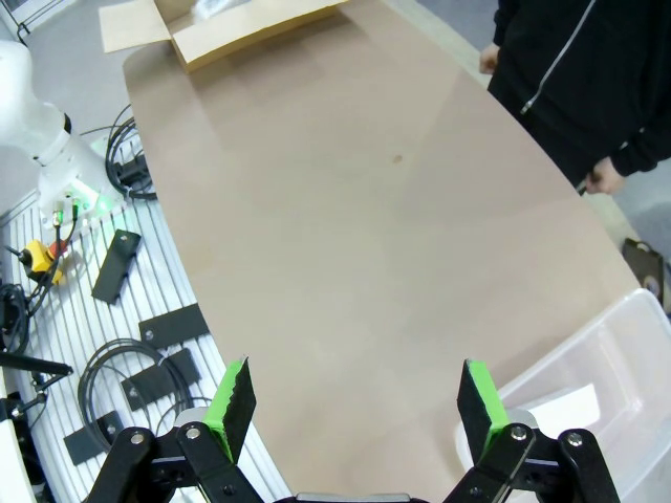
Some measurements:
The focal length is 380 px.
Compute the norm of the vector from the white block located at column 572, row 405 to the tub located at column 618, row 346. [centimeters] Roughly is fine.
11cm

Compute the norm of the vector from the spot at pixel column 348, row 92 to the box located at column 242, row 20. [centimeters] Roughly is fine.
23cm

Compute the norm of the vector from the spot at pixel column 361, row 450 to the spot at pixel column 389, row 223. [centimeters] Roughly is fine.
26cm

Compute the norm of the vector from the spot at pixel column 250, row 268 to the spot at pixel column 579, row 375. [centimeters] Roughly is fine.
42cm

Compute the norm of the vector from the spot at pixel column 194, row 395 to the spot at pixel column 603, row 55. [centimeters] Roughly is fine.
76cm

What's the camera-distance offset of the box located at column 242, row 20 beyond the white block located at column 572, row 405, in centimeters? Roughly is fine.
20cm

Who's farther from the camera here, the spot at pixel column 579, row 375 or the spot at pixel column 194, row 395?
the spot at pixel column 194, row 395

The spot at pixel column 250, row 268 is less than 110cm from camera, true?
yes

